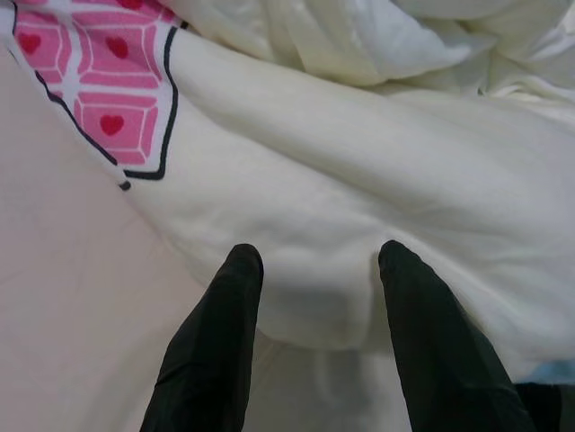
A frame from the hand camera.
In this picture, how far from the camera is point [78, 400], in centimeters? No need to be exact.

19

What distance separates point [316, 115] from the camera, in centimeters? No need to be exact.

13

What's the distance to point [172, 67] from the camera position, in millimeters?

135

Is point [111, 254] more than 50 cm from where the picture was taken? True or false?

false

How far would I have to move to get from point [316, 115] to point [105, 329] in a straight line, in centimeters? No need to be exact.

17

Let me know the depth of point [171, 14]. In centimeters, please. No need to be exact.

14

